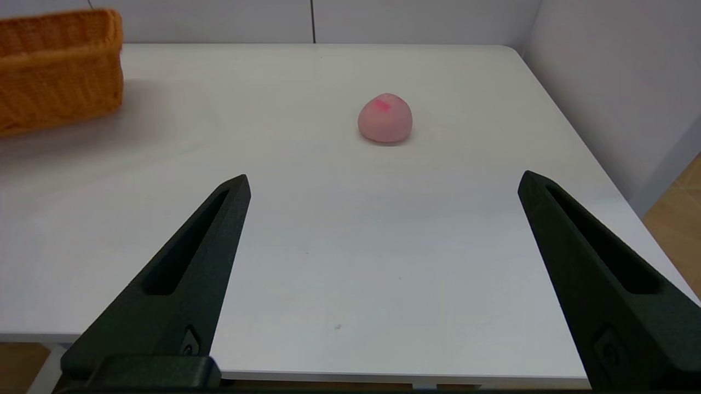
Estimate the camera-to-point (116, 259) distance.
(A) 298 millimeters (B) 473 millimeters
A
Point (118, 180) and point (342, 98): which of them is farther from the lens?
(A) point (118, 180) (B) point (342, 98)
B
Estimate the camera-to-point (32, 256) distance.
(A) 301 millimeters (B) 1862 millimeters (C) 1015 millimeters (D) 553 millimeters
A
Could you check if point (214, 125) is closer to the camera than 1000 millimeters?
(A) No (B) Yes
B
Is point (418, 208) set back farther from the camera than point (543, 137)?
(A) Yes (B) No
B
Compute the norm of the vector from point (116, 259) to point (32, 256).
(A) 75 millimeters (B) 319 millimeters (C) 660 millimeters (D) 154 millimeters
A
